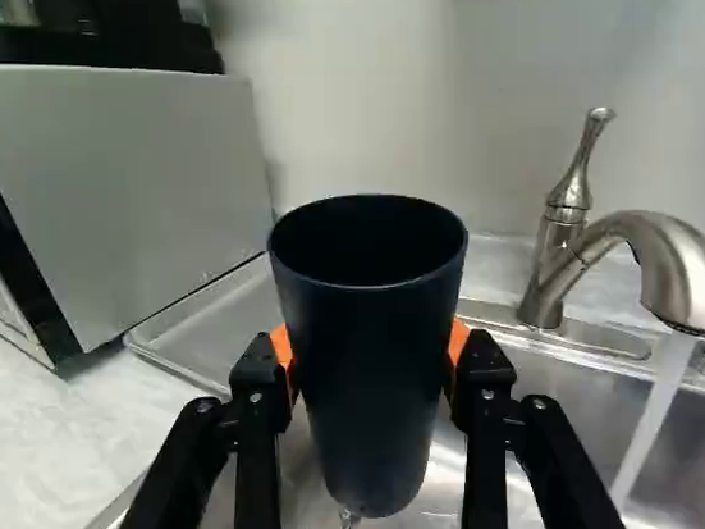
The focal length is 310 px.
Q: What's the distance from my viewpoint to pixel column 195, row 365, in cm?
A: 37.0 cm
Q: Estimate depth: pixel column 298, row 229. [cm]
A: 14.6 cm
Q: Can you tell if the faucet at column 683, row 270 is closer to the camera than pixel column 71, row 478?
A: yes
